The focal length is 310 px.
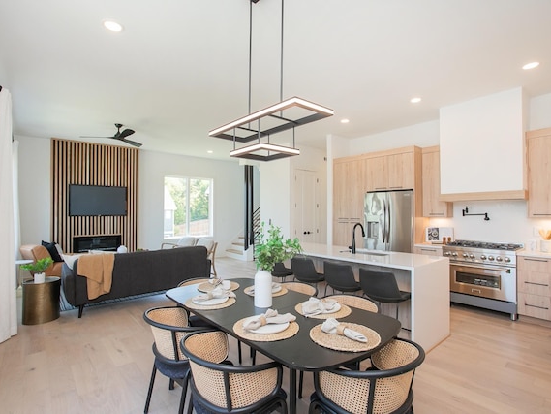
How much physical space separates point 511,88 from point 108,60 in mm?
4839

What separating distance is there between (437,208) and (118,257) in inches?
195

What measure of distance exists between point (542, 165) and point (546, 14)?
86.3 inches

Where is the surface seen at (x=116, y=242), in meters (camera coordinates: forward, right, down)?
(7.59, -3.90, 0.88)

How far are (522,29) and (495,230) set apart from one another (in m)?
3.02

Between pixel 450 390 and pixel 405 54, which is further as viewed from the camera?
pixel 405 54

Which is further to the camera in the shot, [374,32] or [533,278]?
[533,278]

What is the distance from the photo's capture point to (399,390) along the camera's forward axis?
4.87ft

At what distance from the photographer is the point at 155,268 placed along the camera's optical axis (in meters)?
4.67

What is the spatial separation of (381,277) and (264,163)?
5050mm

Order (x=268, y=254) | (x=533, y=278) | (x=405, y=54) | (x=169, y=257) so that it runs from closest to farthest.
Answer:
(x=268, y=254) → (x=405, y=54) → (x=533, y=278) → (x=169, y=257)

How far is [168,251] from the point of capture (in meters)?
4.81

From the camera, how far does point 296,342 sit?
1640mm

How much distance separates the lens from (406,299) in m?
3.05

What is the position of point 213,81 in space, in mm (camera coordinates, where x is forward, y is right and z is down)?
(3763, -755, -1518)

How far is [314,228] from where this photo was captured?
24.0 feet

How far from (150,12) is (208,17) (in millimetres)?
452

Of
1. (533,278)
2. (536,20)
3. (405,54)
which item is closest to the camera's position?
(536,20)

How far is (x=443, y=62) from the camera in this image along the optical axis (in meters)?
3.27

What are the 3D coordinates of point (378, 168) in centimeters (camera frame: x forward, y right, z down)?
(563, 187, -70)

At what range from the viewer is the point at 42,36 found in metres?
2.80

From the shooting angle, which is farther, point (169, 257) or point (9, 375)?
point (169, 257)

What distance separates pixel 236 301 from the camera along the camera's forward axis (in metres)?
2.37
